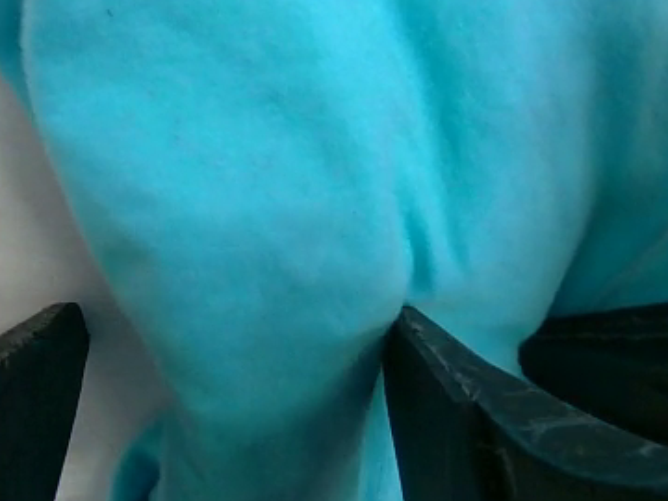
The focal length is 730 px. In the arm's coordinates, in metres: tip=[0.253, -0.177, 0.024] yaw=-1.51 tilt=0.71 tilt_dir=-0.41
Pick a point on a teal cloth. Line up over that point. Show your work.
Teal cloth: at (474, 56)
Where the gripper would land: (228, 320)
Gap right in the picture ≈ 0.040 m
Gap up in the picture ≈ 0.053 m
Picture right, in the arm's axes = (cos(yaw), sin(yaw)) = (cos(-1.51), sin(-1.51)) = (0.061, -0.998)
Picture up, in the arm's axes = (-sin(yaw), cos(yaw)) = (0.998, 0.061)
Move = gap right · picture right + gap up · picture up = 0.040 · (0.061, -0.998) + 0.053 · (0.998, 0.061) = (0.055, -0.037) m
Goal = tip + move = (0.253, -0.177) + (0.055, -0.037) = (0.308, -0.214) m
Distance to move = √(0.055² + (-0.037)²) = 0.066 m
Lined up to begin with (within 0.02 m)? 0.066 ≥ 0.02, so no
